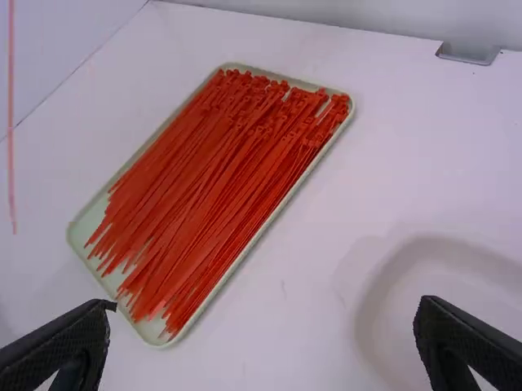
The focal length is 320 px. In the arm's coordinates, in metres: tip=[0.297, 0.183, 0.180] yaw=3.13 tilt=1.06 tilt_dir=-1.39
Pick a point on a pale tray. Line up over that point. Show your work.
Pale tray: at (82, 231)
Spot straight below the gripper: (349, 372)
Offset right in the picture: about -0.344 m
Offset up in the picture: about 0.184 m
Picture right, in the arm's axes = (cos(yaw), sin(yaw)) = (cos(3.13), sin(3.13)) = (-1.000, 0.012)
Picture up, in the arm's axes = (-sin(yaw), cos(yaw)) = (-0.012, -1.000)
Move = offset right * picture right + offset up * picture up = -0.344 * (-1.000, 0.012) + 0.184 * (-0.012, -1.000) = (0.342, -0.188) m
Target = tip + move = (0.297, 0.183) + (0.342, -0.188) = (0.639, -0.005) m
Length of the move = sqrt(0.342^2 + (-0.188)^2) = 0.390 m
Lined up already (within 0.02 m)? 0.390 >= 0.02, so no
